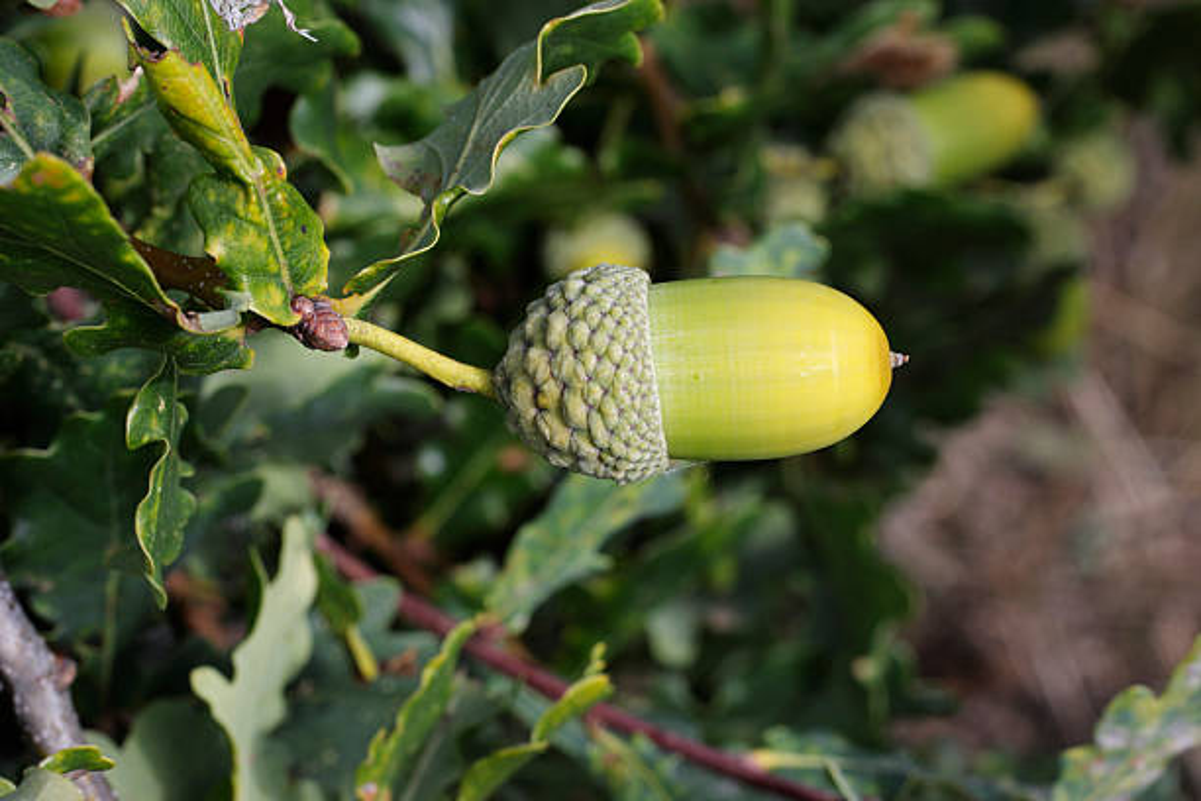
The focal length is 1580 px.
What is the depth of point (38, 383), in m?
0.149
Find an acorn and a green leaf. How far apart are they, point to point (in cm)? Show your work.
Acorn: at (689, 370), depth: about 12.8 cm
Green leaf: at (242, 195), depth: about 11.9 cm
Gap across the image: about 3.7 cm
Depth gap = 12.8 - 11.9 = 0.9 cm
Distance = sqrt(gap across the image^2 + depth gap^2) = sqrt(3.7^2 + 0.9^2) = 3.8 cm
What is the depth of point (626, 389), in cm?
12.7
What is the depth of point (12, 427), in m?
0.153
